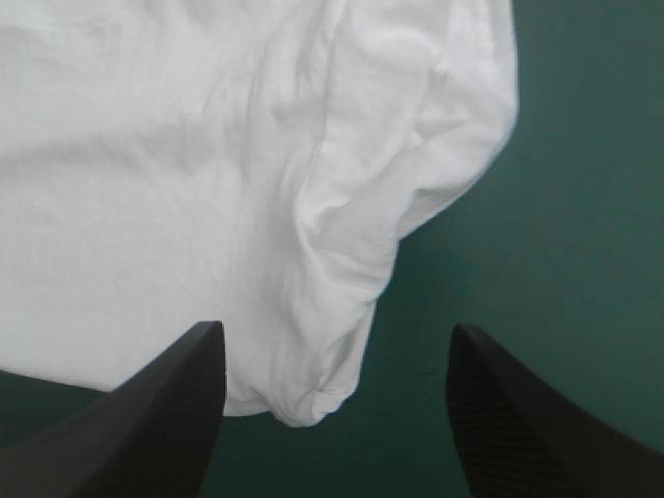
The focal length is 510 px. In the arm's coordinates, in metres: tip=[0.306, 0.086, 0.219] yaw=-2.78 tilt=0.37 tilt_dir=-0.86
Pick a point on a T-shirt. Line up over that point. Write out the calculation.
T-shirt: pixel (353, 250)
Where the gripper would land: (366, 286)
Error right in the picture ~ -0.006 m
Error up in the picture ~ 0.017 m
Picture right, in the arm's axes = (cos(yaw), sin(yaw)) = (cos(-2.78), sin(-2.78)) = (-0.935, -0.354)
Picture up, in the arm's axes = (-sin(yaw), cos(yaw)) = (0.354, -0.935)
Move = error right * picture right + error up * picture up = -0.006 * (-0.935, -0.354) + 0.017 * (0.354, -0.935) = (0.012, -0.014) m
New position = tip + move = (0.306, 0.086) + (0.012, -0.014) = (0.318, 0.072) m
Length of the move = sqrt(0.012**2 + (-0.014)**2) = 0.018 m
Lined up to begin with (within 0.02 m)? 0.018 < 0.02, so yes
